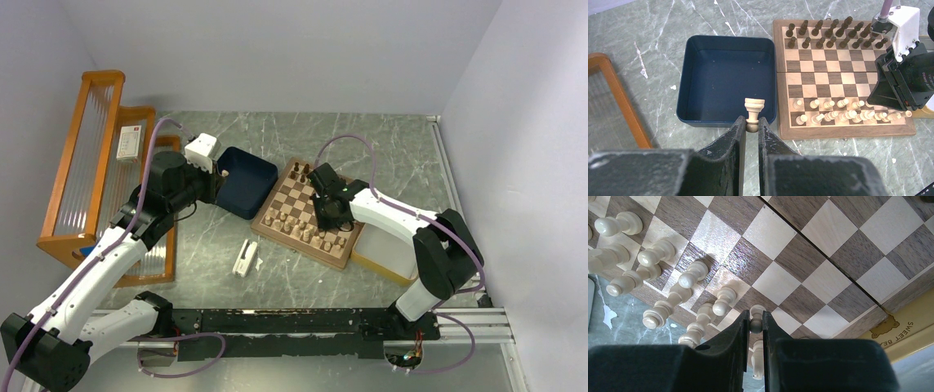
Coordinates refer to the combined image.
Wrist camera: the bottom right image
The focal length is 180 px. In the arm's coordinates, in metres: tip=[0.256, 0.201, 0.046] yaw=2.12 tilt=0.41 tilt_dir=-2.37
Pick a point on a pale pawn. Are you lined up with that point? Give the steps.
Pale pawn: at (757, 312)
Going straight down, the gripper lands at: (759, 306)
Error right in the image: about -0.002 m
Error up in the image: about -0.005 m
Image right, in the arm's axes = (cos(yaw), sin(yaw)) = (cos(2.12), sin(2.12)) = (-0.522, 0.853)
Image up, in the arm's axes = (-sin(yaw), cos(yaw)) = (-0.853, -0.522)
Move = error right * image right + error up * image up = -0.002 * (-0.522, 0.853) + (-0.005) * (-0.853, -0.522) = (0.005, 0.001) m
Goal = tip + move = (0.256, 0.201) + (0.005, 0.001) = (0.261, 0.202) m
Length of the move = sqrt(0.005^2 + 0.001^2) = 0.005 m
Lined up (within 0.02 m)? 0.005 < 0.02, so yes
